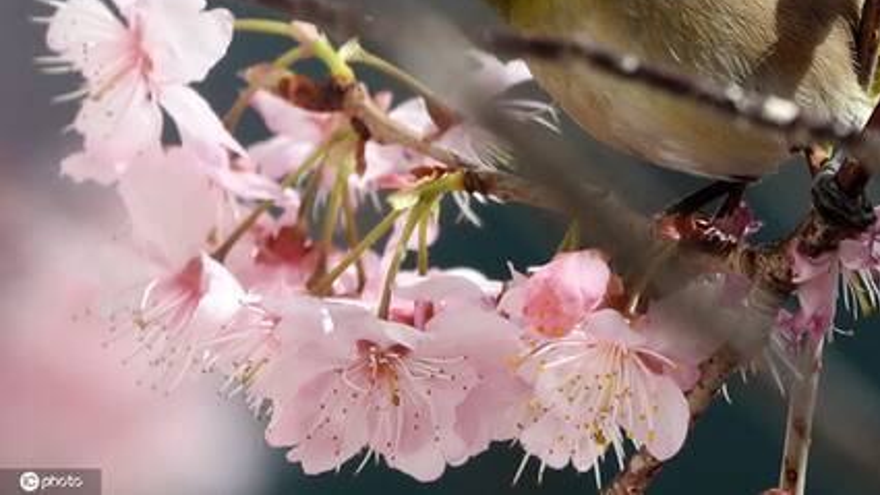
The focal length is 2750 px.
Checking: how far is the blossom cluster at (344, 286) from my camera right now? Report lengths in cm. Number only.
34.5

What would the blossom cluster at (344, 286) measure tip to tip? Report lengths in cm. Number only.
8.9

